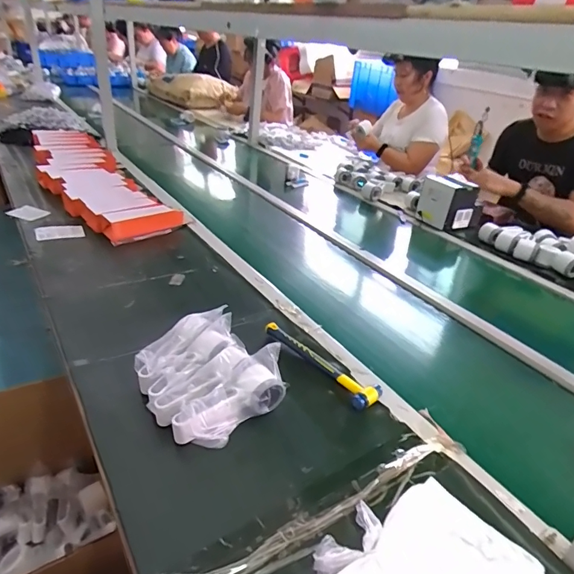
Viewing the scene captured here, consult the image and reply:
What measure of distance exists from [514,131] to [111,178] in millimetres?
1446

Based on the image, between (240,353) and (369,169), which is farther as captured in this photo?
(369,169)

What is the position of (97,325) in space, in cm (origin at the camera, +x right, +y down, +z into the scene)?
(-39.1, 7.9, 88.8)

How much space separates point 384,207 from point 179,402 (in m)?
1.182

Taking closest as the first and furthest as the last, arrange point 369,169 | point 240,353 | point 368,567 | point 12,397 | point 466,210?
point 368,567, point 240,353, point 12,397, point 466,210, point 369,169

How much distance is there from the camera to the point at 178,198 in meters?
1.585

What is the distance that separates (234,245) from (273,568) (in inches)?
48.90

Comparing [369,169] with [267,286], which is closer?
[267,286]

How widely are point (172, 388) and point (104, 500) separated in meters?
0.474

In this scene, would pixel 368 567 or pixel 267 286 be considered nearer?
pixel 368 567

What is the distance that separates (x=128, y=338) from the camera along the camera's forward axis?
890mm

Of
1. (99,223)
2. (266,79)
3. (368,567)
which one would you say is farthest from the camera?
(266,79)

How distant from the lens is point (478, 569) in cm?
42.2

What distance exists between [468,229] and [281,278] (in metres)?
0.659

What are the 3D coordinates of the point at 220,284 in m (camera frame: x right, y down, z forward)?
(-0.153, -0.006, 0.985)

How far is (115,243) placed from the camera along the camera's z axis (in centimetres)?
110.9

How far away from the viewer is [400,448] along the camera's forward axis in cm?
61.1

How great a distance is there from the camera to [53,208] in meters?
1.233

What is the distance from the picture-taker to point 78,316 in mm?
891

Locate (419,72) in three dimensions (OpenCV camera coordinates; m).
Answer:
(0.548, -0.883, 1.777)

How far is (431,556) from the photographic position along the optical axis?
42.7 centimetres

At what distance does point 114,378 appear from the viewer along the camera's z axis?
73.2 centimetres

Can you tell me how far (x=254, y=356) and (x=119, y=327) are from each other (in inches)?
15.11
